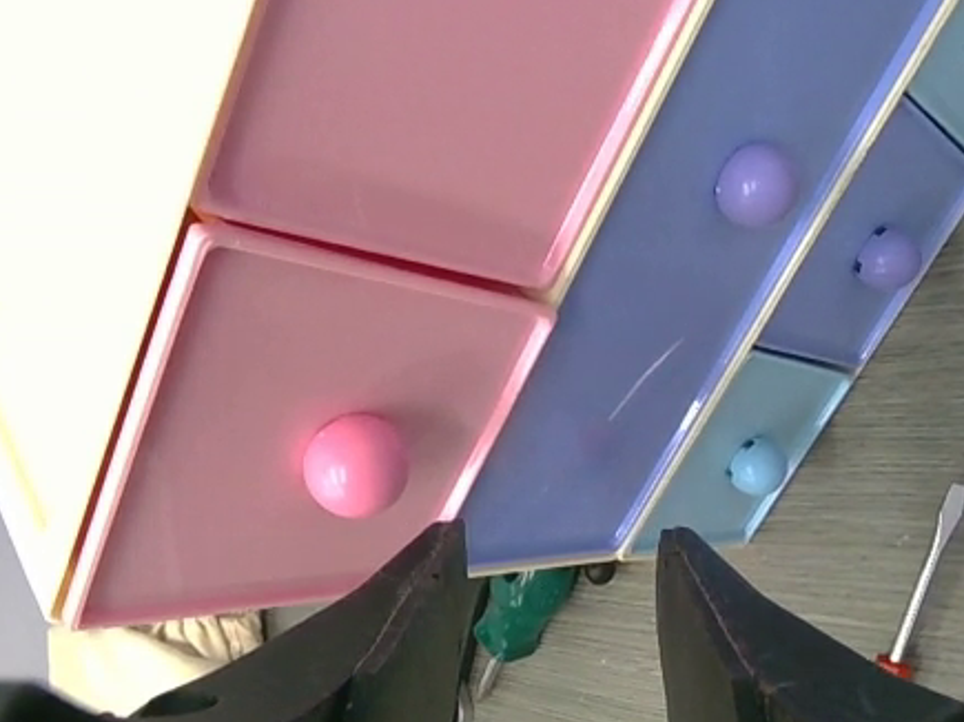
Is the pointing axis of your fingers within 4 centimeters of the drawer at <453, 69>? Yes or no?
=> No.
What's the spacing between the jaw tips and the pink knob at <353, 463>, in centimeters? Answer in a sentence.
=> The gap is 4.0 centimeters.
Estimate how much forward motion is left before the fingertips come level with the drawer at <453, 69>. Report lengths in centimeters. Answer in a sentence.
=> I'd say 5.0 centimeters.
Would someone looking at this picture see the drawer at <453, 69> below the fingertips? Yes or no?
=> No.
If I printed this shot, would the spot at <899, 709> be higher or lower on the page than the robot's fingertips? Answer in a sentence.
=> In the shot, the spot at <899, 709> appears lower than the robot's fingertips.
